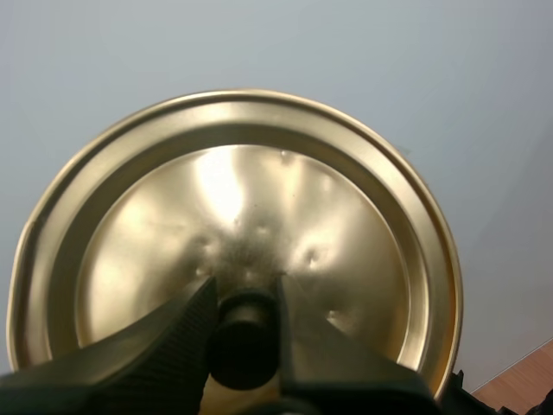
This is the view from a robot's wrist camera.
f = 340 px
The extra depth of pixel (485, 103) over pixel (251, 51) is 65 mm.
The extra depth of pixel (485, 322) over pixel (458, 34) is 174 mm.
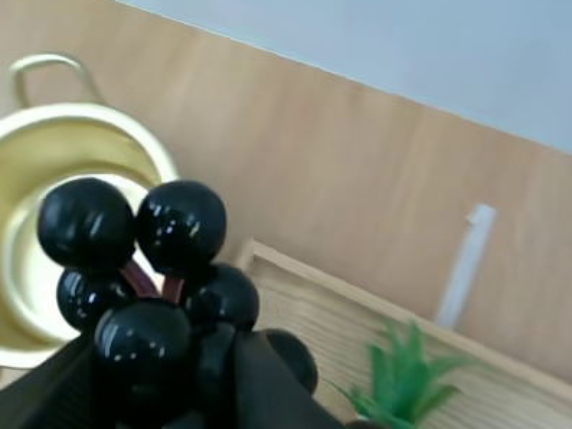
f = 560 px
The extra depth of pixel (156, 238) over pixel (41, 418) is 40 mm.
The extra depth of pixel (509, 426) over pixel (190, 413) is 223 mm.
